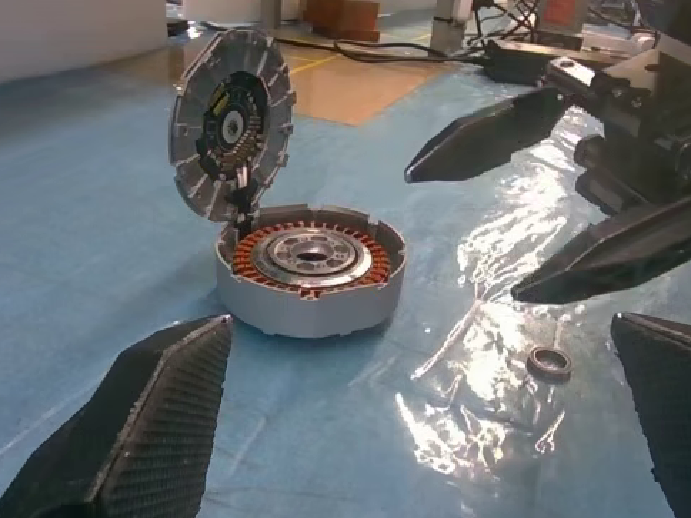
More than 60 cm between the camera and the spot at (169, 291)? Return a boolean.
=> False
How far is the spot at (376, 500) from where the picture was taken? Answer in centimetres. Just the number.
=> 18.6
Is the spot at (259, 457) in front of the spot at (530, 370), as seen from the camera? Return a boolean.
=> True
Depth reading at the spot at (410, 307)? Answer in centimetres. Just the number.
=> 29.2
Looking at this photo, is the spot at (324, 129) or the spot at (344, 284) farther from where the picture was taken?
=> spot at (324, 129)
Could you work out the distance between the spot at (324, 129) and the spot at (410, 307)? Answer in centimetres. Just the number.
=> 30.9
